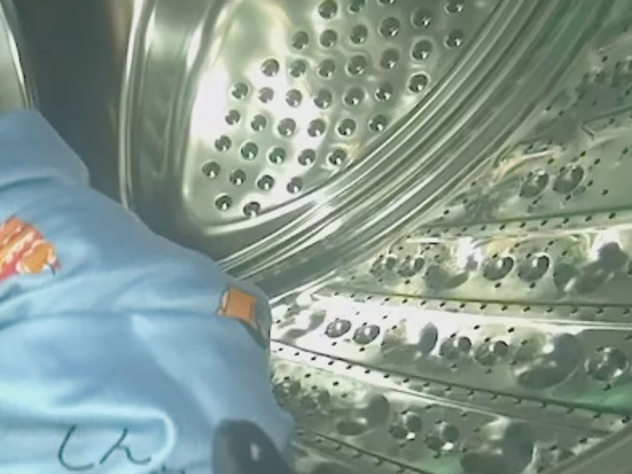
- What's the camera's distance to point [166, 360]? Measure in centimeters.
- 16.3 cm
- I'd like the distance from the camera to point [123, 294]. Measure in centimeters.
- 16.1 cm
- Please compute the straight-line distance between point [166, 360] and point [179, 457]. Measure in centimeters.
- 2.0 cm
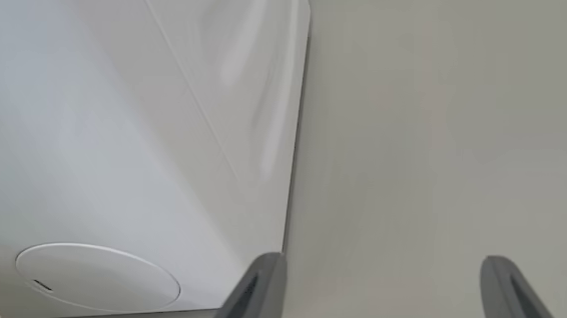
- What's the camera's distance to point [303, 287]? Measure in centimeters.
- 37.3 cm
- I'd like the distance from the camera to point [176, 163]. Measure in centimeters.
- 25.3 cm
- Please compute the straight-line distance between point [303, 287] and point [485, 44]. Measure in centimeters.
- 32.9 cm
